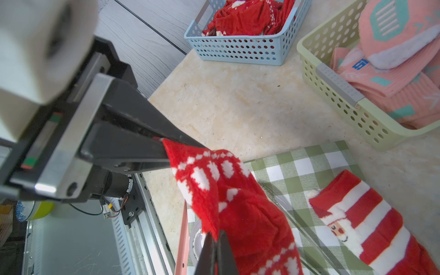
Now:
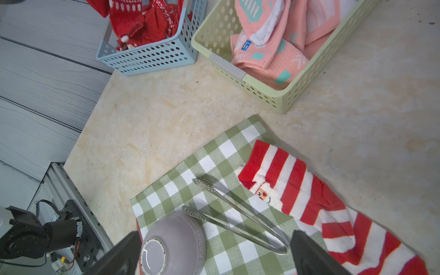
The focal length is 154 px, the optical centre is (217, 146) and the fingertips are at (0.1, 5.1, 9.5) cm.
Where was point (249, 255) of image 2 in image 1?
out of view
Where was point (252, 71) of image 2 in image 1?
[368, 95]
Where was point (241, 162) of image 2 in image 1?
[315, 186]
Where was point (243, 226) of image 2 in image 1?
[301, 252]
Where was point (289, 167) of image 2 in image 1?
[380, 214]
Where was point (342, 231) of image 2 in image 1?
out of view
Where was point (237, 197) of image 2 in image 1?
[301, 219]
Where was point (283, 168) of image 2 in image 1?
[372, 211]
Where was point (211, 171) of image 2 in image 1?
[277, 182]
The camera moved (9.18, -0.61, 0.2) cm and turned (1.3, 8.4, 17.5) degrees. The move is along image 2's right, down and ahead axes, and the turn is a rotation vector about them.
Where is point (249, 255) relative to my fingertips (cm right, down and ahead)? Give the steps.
In image 1: out of view, so can't triangulate
Depth ≈ 23.1 cm
Right of the camera ≈ 4.9 cm
Down from the camera ≈ 15.3 cm
Offset = (right, down, depth) - fingertips = (4.9, 15.3, 23.1) - (0.1, 5.1, 9.5) = (4.8, 10.2, 13.6) cm
Between the fingers? no
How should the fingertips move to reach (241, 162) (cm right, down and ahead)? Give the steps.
In image 1: (315, 186)
Lens distortion: small
With the camera's turn undone = (315, 186) rotated by (-1.3, -8.4, -17.5) degrees = (294, 161)
Parallax in x = 294 - 241 = 53 px
Pixels from centre = 294 - 217 = 77 px
Depth = (focal length * move right - pixels from centre * move ahead) / parallax = (154 * 9.18 - 77 * 0.2) / 53 = (1413.72 - 15.4) / 53 = 1398.32 / 53 = 26.4 cm
Right of the camera ≈ 4.2 cm
Down from the camera ≈ 2.6 cm
Offset = (right, down, depth) - fingertips = (4.2, 2.6, 26.4) - (0.1, 5.1, 9.5) = (4.1, -2.5, 16.9) cm
Between the fingers? no
